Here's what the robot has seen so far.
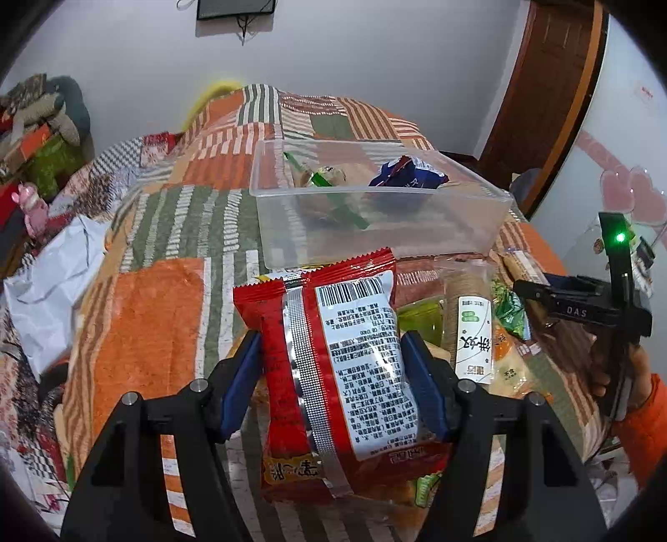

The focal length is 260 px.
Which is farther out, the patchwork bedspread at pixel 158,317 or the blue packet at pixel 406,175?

The blue packet.

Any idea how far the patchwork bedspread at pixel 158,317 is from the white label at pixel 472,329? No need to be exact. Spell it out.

Two hundred forty-three millimetres.

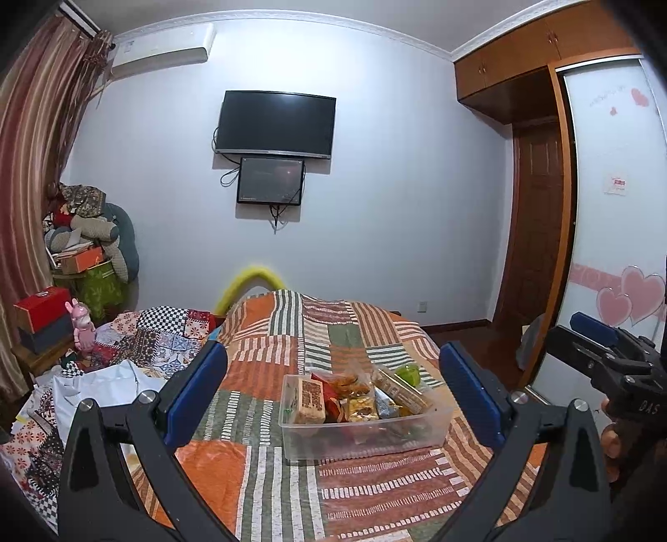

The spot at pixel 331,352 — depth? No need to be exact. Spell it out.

Seven hundred nine millimetres.

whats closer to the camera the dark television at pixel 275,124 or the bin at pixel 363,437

The bin.

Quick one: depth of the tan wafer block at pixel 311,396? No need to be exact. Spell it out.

Three hundred sixteen millimetres.

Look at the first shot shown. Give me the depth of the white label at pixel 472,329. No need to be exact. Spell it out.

One hundred forty-three millimetres.

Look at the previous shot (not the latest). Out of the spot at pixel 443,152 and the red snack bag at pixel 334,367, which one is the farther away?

The spot at pixel 443,152.

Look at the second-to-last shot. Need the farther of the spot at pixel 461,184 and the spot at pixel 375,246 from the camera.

The spot at pixel 461,184.

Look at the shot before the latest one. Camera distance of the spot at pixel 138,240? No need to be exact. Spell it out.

Two hundred twenty-seven millimetres.

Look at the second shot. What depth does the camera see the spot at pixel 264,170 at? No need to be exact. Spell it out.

One thousand four hundred eight millimetres.

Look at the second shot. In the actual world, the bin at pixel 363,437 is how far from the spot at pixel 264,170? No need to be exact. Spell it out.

One thousand four hundred fifty-nine millimetres.

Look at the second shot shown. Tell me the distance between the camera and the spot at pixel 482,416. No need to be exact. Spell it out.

Seventy millimetres.

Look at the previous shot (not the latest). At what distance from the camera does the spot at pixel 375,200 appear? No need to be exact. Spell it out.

One hundred eighty-eight millimetres.

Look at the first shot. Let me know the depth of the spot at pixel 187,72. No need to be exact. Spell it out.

Eight hundred ninety-six millimetres.

